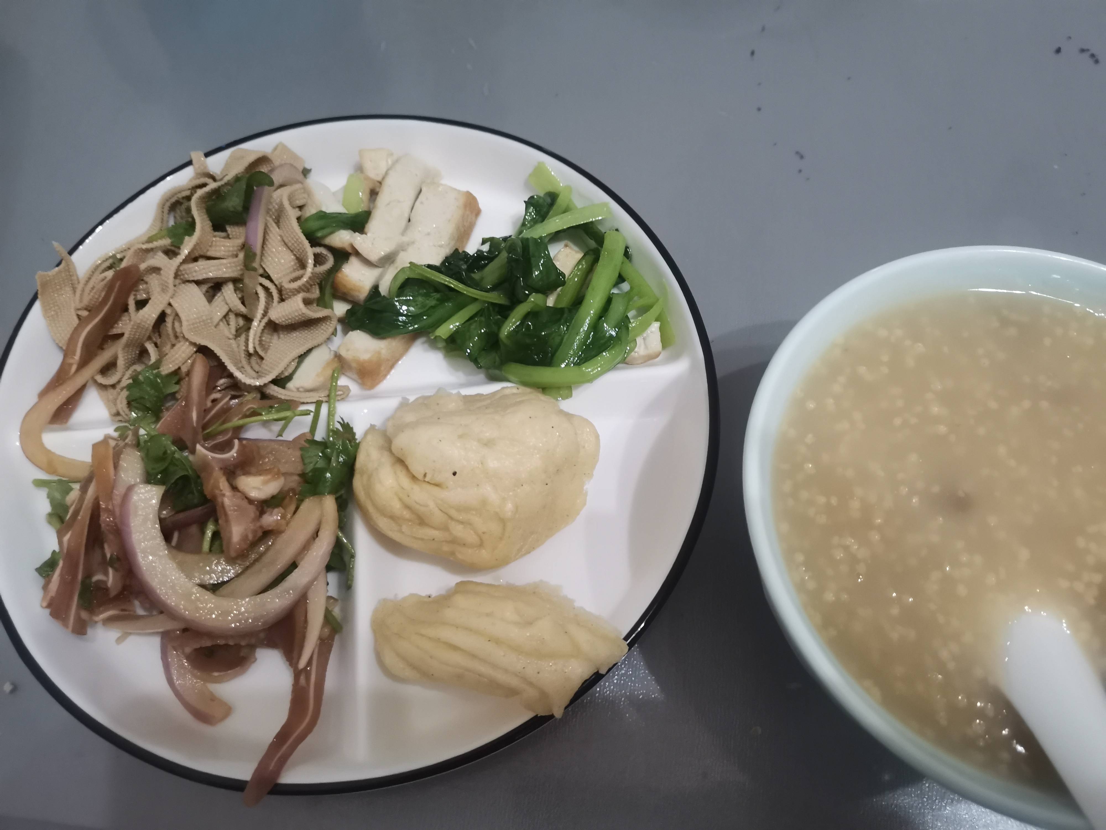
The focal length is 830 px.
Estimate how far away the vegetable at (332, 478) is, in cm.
26.8
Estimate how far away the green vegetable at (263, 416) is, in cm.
27.3
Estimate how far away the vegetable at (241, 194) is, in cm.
30.1
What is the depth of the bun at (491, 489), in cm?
26.7
